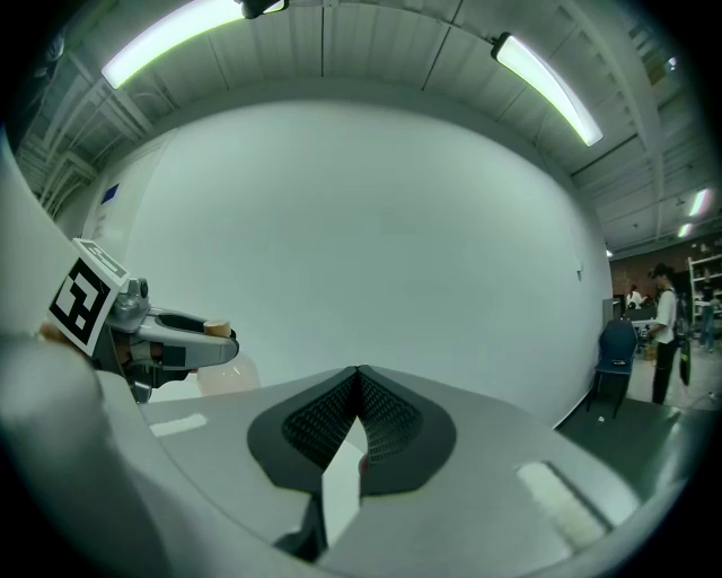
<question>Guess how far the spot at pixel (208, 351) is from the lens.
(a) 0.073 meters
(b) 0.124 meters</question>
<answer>(b)</answer>
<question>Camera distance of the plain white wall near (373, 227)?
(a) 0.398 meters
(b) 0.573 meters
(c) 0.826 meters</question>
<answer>(b)</answer>
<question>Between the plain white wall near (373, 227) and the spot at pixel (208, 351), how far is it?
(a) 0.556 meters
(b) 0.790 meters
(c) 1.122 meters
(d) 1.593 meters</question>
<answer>(a)</answer>
